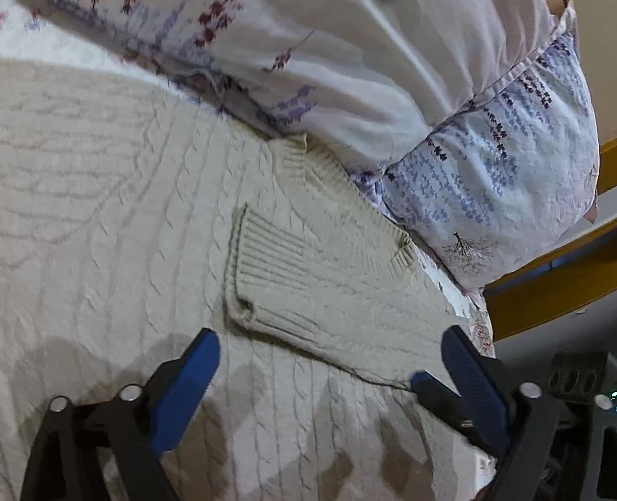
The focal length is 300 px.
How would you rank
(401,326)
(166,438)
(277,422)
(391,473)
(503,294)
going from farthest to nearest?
(503,294) → (401,326) → (391,473) → (277,422) → (166,438)

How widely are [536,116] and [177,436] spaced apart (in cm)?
43.7

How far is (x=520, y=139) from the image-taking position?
27.6 centimetres

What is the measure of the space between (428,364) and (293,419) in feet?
0.636

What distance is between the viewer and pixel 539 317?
1265mm

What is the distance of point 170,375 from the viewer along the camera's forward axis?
0.253ft

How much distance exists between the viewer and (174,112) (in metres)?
0.156

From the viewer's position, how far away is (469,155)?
0.975 ft

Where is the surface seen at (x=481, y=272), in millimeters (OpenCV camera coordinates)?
(302, 39, 452)

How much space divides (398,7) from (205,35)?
0.425 ft

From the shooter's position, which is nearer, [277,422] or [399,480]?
[277,422]

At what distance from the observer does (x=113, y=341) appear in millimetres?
93

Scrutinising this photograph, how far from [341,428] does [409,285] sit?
7.87 inches

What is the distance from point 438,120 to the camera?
10.61 inches

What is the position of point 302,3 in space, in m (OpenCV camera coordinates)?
(-0.008, -0.152, 0.134)

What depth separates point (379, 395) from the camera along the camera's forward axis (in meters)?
0.199

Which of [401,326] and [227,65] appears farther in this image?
[401,326]

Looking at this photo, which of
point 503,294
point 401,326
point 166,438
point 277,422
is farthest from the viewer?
point 503,294

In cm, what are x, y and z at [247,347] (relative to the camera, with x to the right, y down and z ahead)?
(-3.1, 4.8, 14.0)

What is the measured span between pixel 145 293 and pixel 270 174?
0.415 ft

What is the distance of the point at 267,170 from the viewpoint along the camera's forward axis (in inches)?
8.08

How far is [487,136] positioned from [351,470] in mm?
365

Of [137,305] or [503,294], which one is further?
[503,294]
